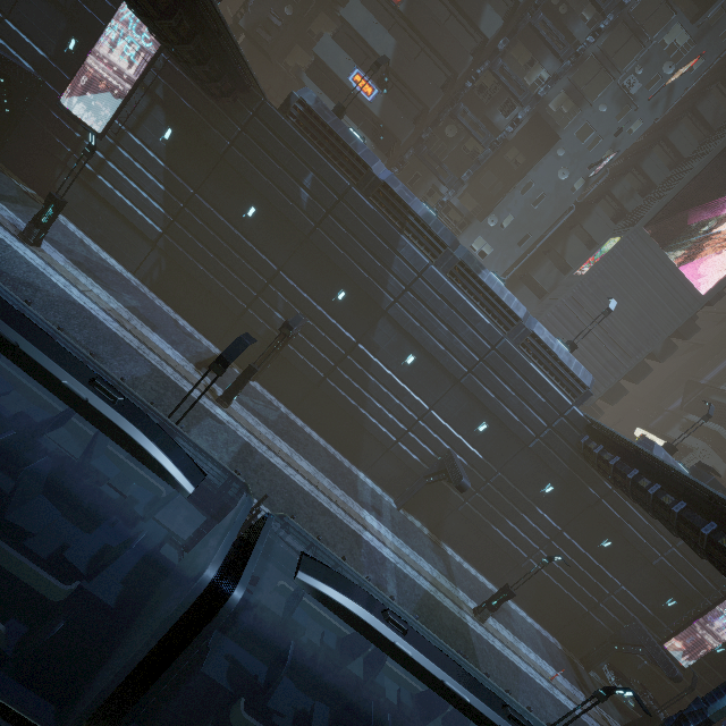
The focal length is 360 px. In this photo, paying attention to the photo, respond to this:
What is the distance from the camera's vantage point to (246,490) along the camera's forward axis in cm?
1386

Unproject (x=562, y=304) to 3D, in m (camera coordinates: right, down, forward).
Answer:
(17.16, -5.04, 31.30)

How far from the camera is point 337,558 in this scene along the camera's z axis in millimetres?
14695

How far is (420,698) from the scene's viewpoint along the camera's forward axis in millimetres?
7012

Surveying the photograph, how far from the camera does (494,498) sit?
906 inches

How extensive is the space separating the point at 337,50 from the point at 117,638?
34137 mm

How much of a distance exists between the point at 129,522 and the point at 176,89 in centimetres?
2169

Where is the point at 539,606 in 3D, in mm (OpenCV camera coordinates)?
(12080, 16664, 24859)

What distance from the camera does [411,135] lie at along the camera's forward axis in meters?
28.7

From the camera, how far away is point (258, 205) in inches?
781

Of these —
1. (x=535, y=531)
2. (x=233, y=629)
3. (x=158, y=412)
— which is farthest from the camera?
(x=535, y=531)

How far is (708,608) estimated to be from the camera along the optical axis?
23922 mm

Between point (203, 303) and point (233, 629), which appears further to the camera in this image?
point (203, 303)

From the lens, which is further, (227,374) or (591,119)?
(591,119)

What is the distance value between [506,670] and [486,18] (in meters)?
40.2

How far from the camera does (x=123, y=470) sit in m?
6.47

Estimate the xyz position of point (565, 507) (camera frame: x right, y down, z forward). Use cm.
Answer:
(1298, 927, 2327)

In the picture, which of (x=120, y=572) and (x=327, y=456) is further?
(x=327, y=456)

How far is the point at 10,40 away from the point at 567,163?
36.9 m

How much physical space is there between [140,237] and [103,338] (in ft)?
28.2

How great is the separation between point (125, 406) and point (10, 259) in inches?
573

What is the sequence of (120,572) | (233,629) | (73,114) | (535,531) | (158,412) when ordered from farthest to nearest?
(535,531), (73,114), (158,412), (233,629), (120,572)

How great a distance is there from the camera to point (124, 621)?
6.55m
